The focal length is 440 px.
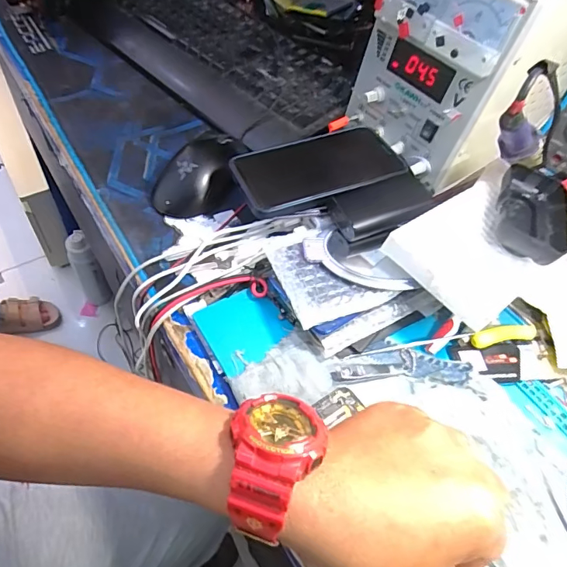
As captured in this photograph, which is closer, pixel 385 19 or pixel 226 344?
pixel 226 344

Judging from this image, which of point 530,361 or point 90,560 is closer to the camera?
point 530,361

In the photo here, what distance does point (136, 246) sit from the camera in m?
0.414

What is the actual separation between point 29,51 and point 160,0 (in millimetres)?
218

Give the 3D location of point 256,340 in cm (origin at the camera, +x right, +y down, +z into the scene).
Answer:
(-2.4, 4.7, 36.1)

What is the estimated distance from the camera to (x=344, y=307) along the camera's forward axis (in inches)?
13.97

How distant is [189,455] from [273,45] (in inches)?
22.26

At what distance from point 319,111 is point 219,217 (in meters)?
0.191

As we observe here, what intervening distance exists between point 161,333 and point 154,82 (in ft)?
1.224

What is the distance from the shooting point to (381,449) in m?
0.241

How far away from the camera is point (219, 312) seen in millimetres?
377

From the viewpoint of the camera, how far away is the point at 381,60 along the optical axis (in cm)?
46.3

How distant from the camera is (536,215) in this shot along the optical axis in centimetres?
40.9

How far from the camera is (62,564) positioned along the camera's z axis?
1.405 ft

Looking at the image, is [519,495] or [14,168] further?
[14,168]

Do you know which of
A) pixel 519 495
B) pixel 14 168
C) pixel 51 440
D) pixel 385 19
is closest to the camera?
pixel 51 440

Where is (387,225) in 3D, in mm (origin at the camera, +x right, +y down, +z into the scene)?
(87, -50, 387)

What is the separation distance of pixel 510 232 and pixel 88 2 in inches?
26.50

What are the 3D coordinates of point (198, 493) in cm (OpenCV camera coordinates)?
(-4.4, 10.7, 22.3)

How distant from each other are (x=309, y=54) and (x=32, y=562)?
66.7 cm

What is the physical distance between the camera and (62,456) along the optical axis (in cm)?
23.0

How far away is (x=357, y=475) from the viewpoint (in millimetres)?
225

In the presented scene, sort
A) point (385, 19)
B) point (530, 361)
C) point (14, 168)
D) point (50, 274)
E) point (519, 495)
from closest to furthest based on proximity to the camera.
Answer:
point (519, 495) → point (530, 361) → point (385, 19) → point (50, 274) → point (14, 168)
